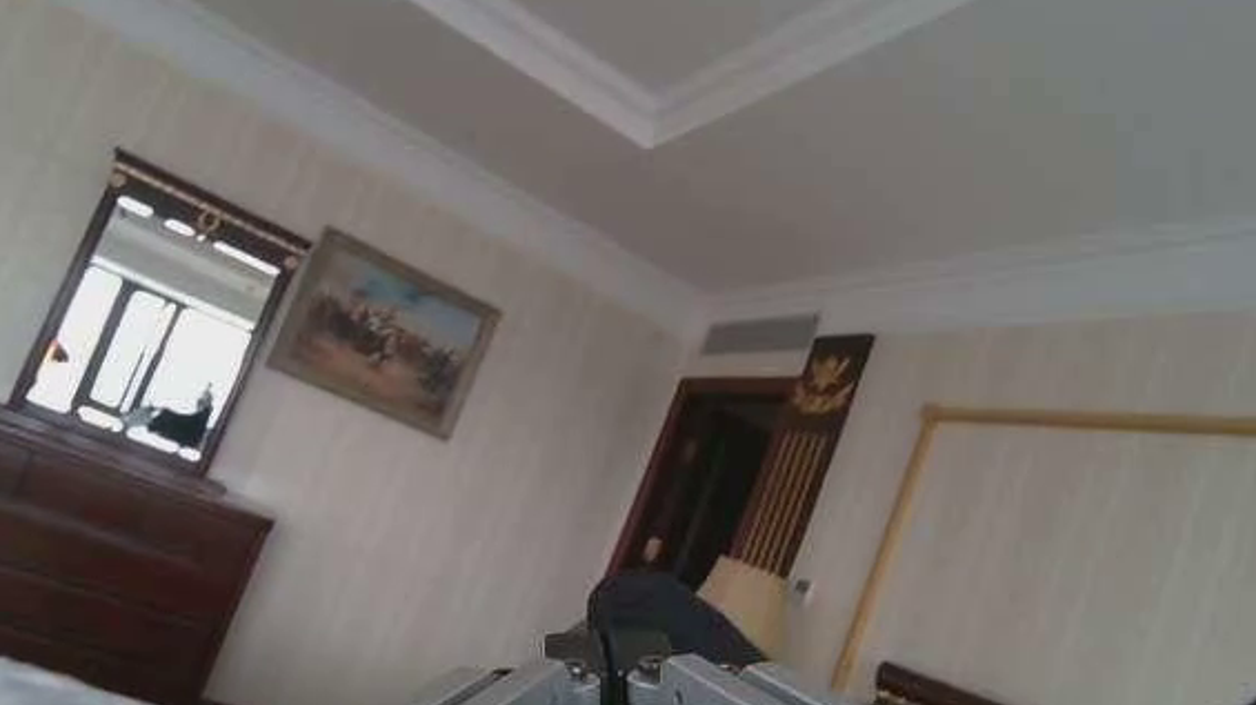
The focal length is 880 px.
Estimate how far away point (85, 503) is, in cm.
275.4
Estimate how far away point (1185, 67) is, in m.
1.752
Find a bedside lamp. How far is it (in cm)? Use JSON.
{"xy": [752, 594], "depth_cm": 275.0}
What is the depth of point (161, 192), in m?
3.141
